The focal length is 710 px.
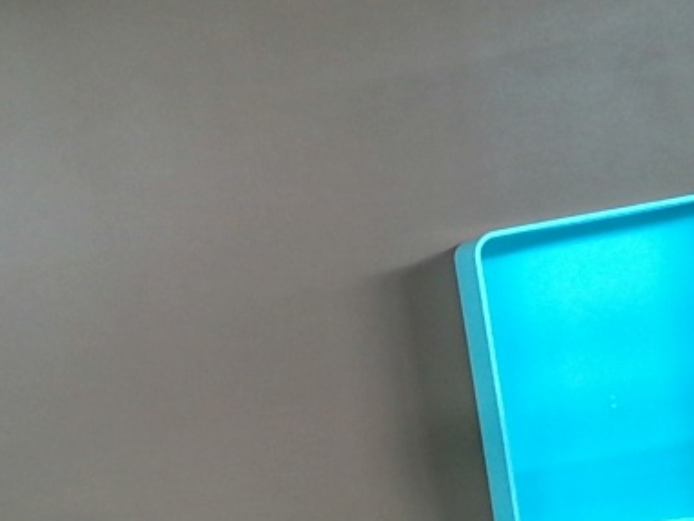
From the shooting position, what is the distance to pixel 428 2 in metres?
0.579

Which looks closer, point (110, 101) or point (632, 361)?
point (110, 101)

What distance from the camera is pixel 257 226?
57.2 cm

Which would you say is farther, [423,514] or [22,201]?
[423,514]

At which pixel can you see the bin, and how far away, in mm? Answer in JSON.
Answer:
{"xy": [489, 419], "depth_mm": 545}

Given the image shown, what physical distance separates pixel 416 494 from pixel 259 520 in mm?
135

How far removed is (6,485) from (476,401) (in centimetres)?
40.3

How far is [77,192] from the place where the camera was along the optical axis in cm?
55.6

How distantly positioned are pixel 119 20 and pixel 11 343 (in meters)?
0.275

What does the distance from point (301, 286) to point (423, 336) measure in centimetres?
10.9

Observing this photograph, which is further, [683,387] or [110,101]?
[683,387]

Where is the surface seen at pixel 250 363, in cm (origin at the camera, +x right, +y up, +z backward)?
(-8.0, -8.5, -57.5)

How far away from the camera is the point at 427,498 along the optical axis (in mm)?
594

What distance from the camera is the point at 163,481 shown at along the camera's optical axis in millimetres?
571

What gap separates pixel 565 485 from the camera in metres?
0.607

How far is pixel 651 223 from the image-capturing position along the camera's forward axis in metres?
0.605

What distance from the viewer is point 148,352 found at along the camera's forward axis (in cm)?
56.6

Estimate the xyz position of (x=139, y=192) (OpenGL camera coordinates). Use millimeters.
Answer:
(-168, 55, -561)
